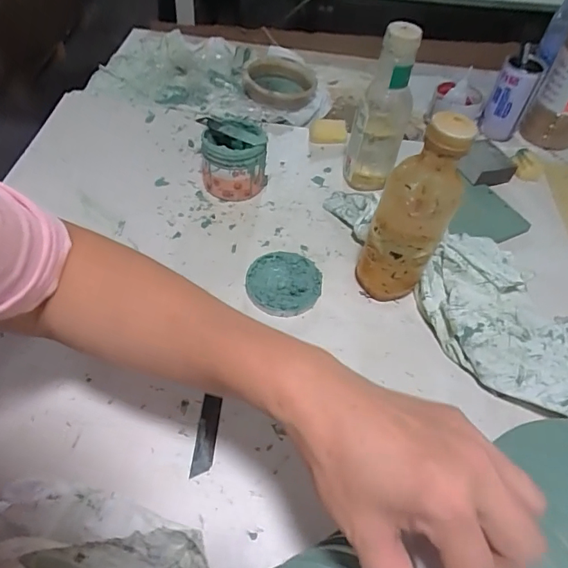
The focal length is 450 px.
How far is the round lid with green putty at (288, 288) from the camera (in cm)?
51.4
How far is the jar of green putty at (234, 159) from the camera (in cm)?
59.3
